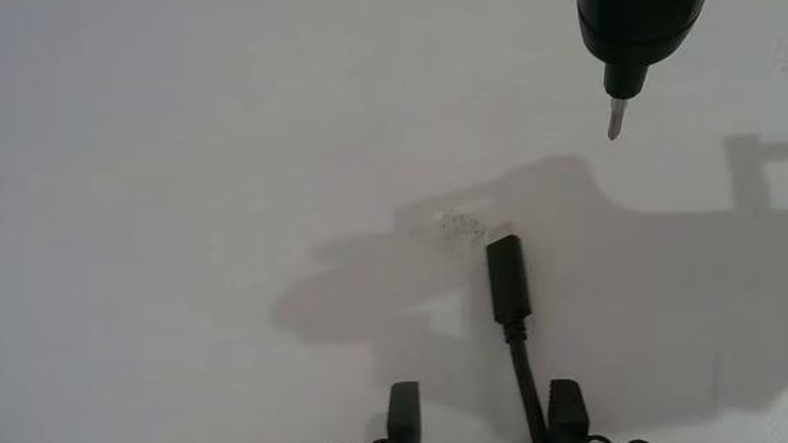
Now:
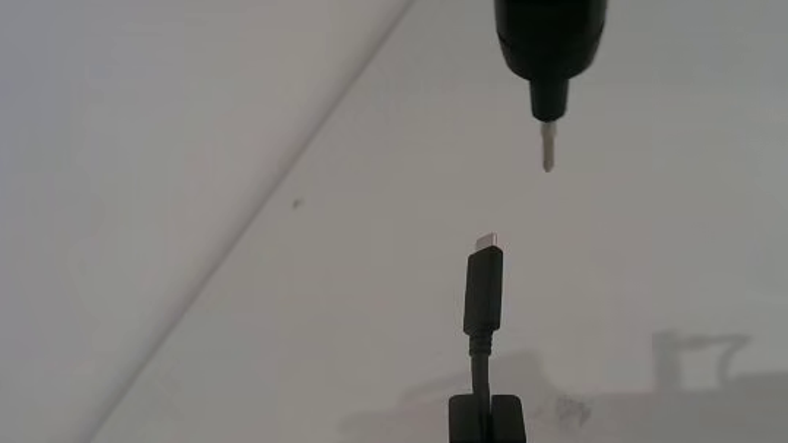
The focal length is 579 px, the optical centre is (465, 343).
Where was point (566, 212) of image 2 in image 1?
out of view
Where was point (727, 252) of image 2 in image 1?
hidden
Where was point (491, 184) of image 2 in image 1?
out of view
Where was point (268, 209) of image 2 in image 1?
out of view
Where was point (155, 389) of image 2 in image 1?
out of view
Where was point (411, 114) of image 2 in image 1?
out of view
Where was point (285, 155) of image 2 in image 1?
out of view
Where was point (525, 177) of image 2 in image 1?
out of view
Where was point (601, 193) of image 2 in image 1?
out of view
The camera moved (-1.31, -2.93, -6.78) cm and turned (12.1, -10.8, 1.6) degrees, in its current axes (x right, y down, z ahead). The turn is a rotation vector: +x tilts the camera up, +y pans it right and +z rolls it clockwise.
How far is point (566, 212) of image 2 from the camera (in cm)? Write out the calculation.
Same point in image 1: out of view, so can't triangulate
Estimated depth ≈ 33.7 cm
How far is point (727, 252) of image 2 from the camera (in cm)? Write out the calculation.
Same point in image 1: hidden, so can't triangulate
Estimated depth ≈ 28.5 cm
